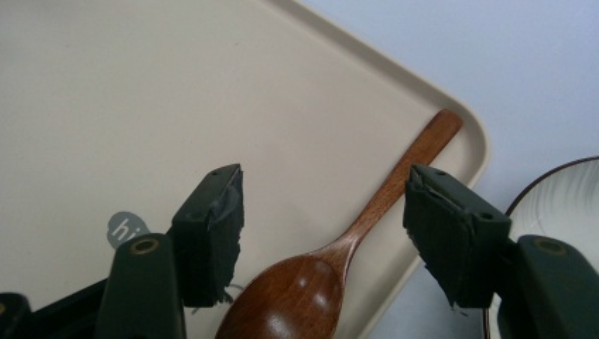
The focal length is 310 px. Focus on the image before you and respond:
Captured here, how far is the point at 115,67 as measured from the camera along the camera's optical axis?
8.15 inches

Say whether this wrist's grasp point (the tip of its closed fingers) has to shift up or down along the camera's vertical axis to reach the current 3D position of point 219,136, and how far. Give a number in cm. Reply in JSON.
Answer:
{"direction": "up", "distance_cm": 2.6}

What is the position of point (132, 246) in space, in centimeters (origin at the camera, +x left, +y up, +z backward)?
(3.6, -1.7, -6.6)

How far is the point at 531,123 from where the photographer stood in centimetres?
19.3

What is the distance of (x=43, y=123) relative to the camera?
187mm

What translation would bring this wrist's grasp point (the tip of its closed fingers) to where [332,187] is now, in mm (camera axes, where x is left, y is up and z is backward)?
(-10, -3, -58)

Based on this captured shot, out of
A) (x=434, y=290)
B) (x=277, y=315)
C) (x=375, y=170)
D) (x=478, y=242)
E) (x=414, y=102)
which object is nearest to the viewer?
(x=478, y=242)

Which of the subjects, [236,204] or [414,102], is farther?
[414,102]

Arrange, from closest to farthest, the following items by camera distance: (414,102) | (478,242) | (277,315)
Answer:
(478,242), (277,315), (414,102)

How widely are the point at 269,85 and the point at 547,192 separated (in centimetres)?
16.3

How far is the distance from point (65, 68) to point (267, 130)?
0.148m

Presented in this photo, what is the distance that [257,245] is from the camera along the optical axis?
0.156m

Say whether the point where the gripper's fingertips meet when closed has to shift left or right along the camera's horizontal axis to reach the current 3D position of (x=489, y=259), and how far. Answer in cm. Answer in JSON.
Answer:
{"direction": "right", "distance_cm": 3.5}

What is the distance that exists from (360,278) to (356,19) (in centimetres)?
18.9

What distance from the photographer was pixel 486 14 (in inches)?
9.34

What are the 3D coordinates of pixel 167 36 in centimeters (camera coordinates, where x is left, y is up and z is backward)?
(9.5, 9.6, -22.0)

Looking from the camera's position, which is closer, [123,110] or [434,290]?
[434,290]

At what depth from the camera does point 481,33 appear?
22.8cm

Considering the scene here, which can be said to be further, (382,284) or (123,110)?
(123,110)

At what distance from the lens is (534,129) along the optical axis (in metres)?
0.191

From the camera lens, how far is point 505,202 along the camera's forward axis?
0.557 feet

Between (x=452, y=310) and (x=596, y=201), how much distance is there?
94mm

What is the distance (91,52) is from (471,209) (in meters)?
0.250

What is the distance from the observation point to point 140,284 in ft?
0.182

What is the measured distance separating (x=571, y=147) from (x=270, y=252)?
0.628 feet

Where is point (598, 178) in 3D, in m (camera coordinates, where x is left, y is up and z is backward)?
(-0.148, -0.005, -0.151)

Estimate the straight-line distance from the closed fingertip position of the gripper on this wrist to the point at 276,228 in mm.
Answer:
57
